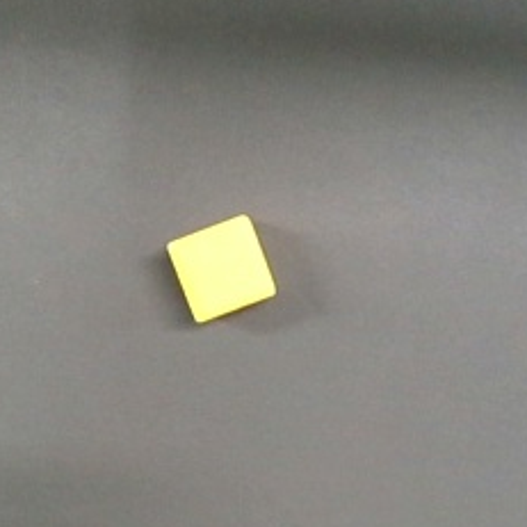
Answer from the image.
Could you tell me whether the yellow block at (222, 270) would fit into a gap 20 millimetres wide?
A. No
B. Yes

A

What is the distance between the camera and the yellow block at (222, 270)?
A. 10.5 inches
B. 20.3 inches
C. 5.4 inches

B

